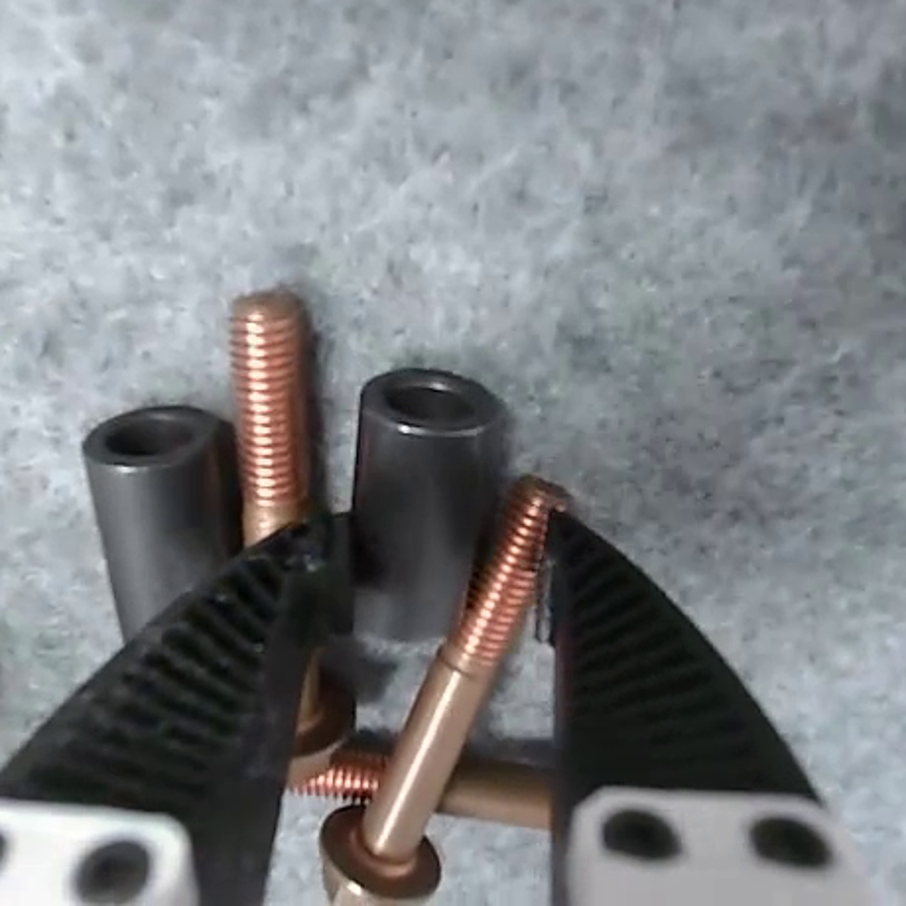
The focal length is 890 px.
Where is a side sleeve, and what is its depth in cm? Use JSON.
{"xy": [160, 503], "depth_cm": 11.2}
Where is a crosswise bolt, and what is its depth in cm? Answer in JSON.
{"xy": [390, 773], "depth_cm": 13.6}
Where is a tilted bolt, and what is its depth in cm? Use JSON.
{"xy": [479, 623], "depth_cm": 12.6}
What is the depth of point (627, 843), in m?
0.07
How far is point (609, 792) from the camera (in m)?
0.08
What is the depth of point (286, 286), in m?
0.11
